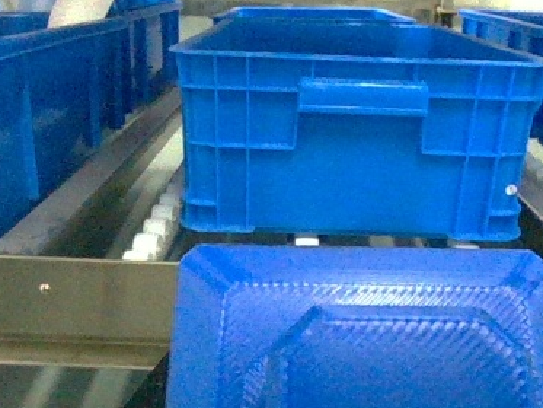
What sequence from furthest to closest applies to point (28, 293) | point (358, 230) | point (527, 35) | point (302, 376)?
1. point (527, 35)
2. point (358, 230)
3. point (28, 293)
4. point (302, 376)

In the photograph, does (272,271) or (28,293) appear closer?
(272,271)

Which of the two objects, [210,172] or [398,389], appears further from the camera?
[210,172]

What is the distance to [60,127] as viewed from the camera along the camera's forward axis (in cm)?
64.1

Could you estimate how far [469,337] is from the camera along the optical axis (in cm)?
6.4

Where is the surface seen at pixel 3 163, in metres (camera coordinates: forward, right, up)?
(0.509, -0.226, 0.034)

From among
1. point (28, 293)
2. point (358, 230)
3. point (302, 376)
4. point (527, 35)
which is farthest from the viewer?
point (527, 35)

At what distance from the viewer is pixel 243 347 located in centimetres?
6.4

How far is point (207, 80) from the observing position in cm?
46.4

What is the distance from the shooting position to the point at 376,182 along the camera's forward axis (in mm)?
498

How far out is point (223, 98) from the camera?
1.545ft

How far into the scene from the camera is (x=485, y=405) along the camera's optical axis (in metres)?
0.062

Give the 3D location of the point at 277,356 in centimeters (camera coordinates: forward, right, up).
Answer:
(6.0, 0.1, -1.6)

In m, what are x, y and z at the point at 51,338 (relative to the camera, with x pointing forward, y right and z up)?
(0.458, -0.169, -0.104)

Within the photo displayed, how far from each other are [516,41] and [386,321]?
38.34 inches

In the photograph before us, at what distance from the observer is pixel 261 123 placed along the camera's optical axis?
0.477 metres

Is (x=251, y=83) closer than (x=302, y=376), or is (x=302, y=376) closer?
(x=302, y=376)

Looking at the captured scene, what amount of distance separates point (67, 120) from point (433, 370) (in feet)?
2.127

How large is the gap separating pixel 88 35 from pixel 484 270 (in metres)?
0.690

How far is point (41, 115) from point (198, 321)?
563mm

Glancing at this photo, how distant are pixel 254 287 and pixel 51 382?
911 mm

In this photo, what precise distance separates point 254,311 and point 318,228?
17.90 inches

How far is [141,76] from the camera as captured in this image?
0.980m
